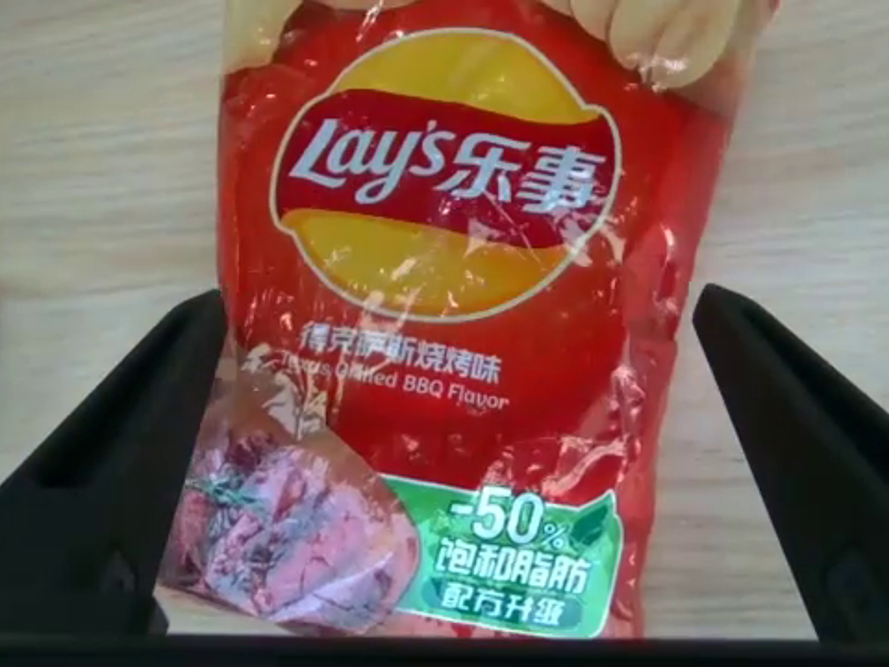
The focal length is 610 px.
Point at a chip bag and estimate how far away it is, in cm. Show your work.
Pixel: (473, 145)
Edge pixels: (221, 281), (674, 331)
Apparent span = sqrt((674 - 221)^2 + (331 - 281)^2) = 456 px
Physical span: about 11.8 cm
Depth = focal length * physical span / apparent span = 610 * 11.8 / 456 = 15.8 cm
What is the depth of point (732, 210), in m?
0.213
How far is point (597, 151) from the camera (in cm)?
16.0
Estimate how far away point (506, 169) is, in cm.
15.8
